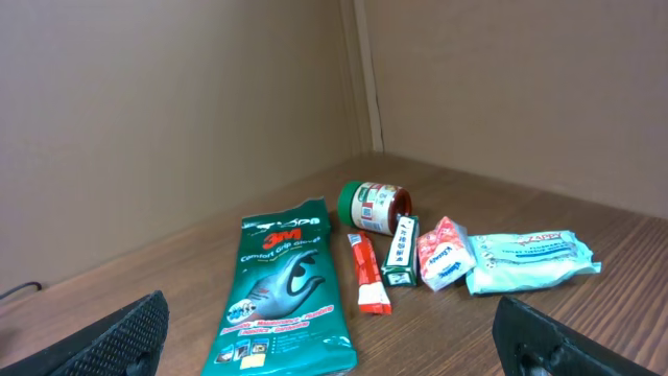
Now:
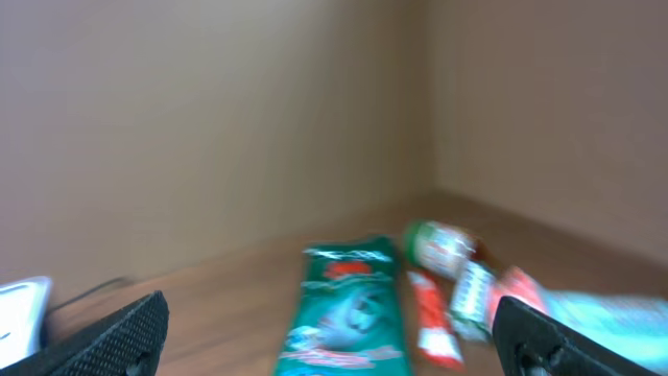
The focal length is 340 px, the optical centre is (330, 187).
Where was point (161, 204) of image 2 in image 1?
[68, 192]
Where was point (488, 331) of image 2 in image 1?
[418, 276]
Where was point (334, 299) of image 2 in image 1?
[271, 269]
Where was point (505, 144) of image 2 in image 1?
[429, 101]
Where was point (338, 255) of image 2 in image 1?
[272, 225]
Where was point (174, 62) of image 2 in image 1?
[59, 25]
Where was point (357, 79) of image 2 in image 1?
[279, 42]
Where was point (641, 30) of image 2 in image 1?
out of view
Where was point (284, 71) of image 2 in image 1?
[196, 34]
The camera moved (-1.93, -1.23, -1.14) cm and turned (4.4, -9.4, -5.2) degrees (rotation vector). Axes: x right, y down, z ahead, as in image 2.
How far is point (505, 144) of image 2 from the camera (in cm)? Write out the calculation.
In image 1: (429, 101)
Lens distortion: small
Without the rotation = (429, 101) rotated by (-4.4, 9.4, 5.2) degrees = (498, 136)
Shift in y = 136 − 144 = -8 px, too small to triangulate
Estimated depth ≈ 61.1 cm
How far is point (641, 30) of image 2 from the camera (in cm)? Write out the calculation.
In image 1: out of view, so can't triangulate
Estimated depth ≈ 40.0 cm
